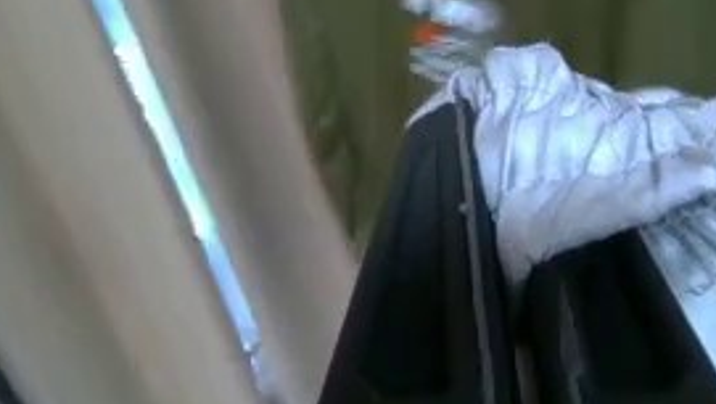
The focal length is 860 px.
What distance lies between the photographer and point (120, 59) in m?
0.69

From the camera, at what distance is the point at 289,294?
867mm

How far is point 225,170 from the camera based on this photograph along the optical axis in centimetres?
77.2

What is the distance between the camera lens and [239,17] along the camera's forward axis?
0.71m

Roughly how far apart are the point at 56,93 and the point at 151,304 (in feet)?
0.75

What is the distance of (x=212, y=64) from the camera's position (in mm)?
720

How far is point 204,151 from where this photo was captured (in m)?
0.76

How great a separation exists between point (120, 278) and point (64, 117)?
6.60 inches

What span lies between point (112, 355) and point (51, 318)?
0.07 m

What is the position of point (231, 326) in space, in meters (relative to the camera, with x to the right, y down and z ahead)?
(-0.122, 0.120, 0.863)

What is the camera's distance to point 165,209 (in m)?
0.77

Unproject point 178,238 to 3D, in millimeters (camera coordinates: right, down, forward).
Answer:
(-159, 32, 789)

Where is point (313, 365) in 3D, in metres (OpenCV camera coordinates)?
(-0.046, 0.173, 0.933)

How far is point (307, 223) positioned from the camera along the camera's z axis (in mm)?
837

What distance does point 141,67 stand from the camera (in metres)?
0.70
